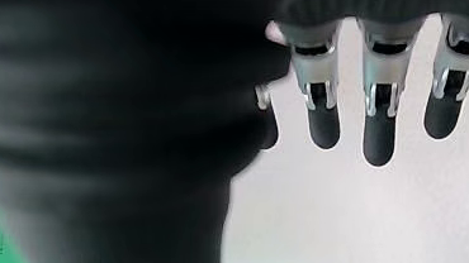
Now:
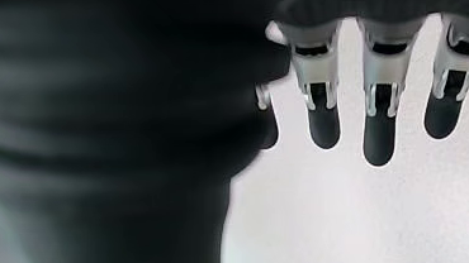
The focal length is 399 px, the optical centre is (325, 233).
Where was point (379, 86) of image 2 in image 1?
on the gripper
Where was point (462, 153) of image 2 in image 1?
[434, 153]
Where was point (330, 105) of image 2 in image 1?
on the gripper
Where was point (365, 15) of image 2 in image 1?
on the gripper
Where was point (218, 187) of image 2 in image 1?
on the gripper
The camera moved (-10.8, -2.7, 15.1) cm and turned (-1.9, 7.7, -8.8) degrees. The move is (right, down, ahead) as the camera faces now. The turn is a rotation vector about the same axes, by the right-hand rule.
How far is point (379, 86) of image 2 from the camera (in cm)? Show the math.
Same point in image 1: it moves with the camera, so can't triangulate
Depth ≈ 15.6 cm
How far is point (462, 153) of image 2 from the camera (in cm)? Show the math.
Same point in image 1: (434, 153)
Lens distortion: small
Without the rotation = (434, 153) rotated by (1.9, -7.7, 8.8) degrees = (390, 155)
Shift in x = 390 − 462 = -72 px
Pixels from centre = 390 − 325 = 65 px
Depth = (focal length × move right − pixels from centre × move ahead) / shift = (399 × (-10.8) − 65 × 15.1) / (-72) = (-4309.2 − 981.5) / (-72) = -5290.7 / (-72) = 73.5 cm
